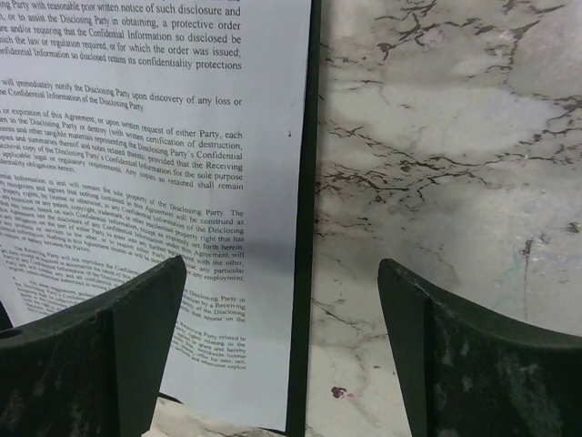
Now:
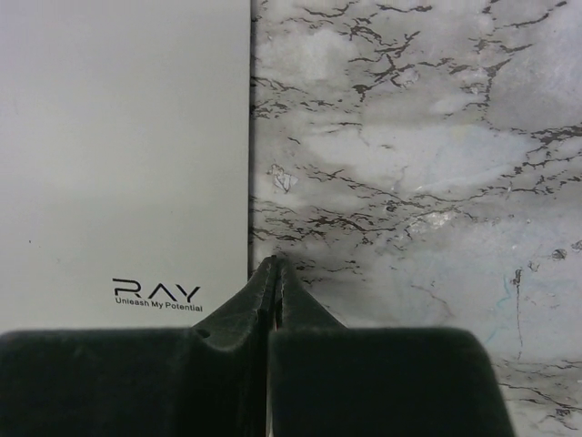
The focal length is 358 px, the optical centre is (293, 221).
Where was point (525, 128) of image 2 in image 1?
[548, 94]
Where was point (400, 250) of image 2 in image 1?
[411, 211]
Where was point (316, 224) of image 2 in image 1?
[333, 179]
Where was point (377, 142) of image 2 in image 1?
[397, 101]
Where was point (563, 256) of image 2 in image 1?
[577, 230]
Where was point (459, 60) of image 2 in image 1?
[486, 20]
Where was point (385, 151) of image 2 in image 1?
[404, 111]
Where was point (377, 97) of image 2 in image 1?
[400, 56]
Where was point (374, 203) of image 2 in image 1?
[389, 162]
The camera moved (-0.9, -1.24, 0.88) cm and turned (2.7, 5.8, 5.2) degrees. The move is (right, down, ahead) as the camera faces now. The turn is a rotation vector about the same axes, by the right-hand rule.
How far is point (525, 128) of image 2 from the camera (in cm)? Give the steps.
Match in image 1: (548, 94)
Lens distortion: small
With the camera's turn undone = (548, 94) rotated by (-2.7, -5.8, -5.2) degrees = (483, 101)
Shift in x = 483 - 525 = -42 px
Pixels from centre = 483 - 293 = 190 px
Depth = (focal length * move right - pixels from centre * move ahead) / shift = (358 * (-0.9) - 190 * 0.88) / (-42) = (-322.2 - 167.2) / (-42) = -489.4 / (-42) = 11.7 cm
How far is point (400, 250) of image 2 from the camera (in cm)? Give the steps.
Match in image 1: (411, 211)
Lens distortion: small
With the camera's turn undone = (411, 211) rotated by (-2.7, -5.8, -5.2) degrees = (371, 219)
Shift in y = 219 - 250 = -31 px
Pixels from centre = 219 - 221 = -2 px
Depth = (focal length * move down - pixels from centre * move ahead) / shift = (358 * (-1.24) - (-2) * 0.88) / (-31) = (-443.92 - (-1.76)) / (-31) = -442.16 / (-31) = 14.3 cm
